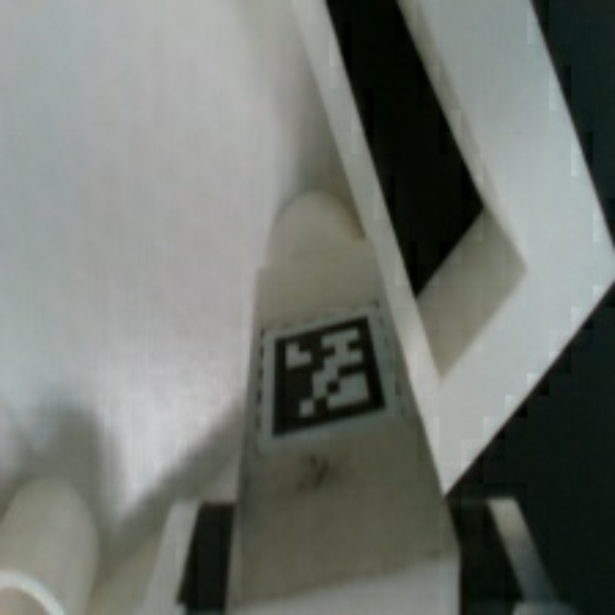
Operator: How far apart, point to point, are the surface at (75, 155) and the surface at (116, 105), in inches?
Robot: roughly 0.6 inches
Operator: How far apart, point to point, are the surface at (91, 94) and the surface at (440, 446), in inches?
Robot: roughly 4.7 inches
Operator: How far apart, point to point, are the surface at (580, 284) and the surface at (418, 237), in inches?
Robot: roughly 1.8 inches
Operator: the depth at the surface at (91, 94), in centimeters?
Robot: roughly 12.6 centimeters
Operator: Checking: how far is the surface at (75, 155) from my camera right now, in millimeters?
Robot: roughly 130 millimeters
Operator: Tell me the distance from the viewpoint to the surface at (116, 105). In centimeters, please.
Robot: roughly 12.7 centimeters
